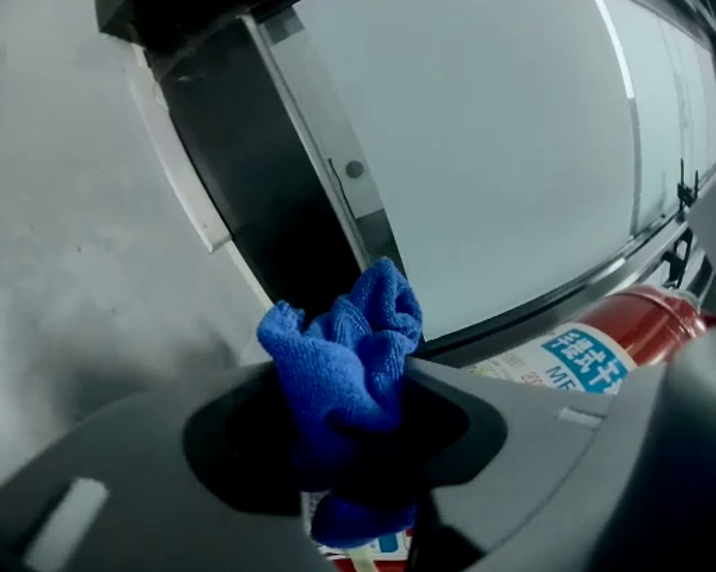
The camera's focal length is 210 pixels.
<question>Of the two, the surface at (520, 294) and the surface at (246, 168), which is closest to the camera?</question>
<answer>surface at (246, 168)</answer>
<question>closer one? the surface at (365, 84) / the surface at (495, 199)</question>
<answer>surface at (365, 84)</answer>
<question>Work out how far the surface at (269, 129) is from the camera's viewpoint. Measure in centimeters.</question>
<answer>20.3</answer>
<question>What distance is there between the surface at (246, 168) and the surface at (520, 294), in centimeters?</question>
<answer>53.0</answer>
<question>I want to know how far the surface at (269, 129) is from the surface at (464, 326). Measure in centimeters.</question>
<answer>48.0</answer>
